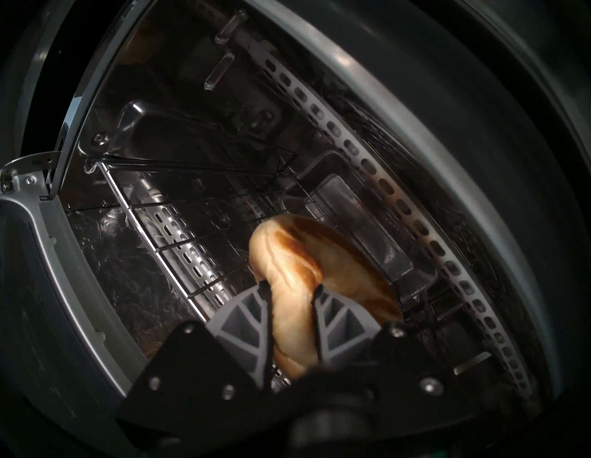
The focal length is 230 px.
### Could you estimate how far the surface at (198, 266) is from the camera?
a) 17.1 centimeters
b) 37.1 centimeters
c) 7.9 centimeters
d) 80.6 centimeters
a

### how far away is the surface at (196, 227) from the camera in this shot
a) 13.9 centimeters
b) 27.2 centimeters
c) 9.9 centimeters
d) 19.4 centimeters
d

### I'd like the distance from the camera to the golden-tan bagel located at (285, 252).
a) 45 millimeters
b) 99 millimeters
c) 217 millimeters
b

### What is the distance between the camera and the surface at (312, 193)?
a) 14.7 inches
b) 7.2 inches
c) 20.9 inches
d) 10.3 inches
a

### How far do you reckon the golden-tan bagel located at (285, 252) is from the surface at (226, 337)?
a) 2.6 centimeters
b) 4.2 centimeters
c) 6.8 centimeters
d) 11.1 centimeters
b

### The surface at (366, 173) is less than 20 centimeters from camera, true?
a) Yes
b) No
a

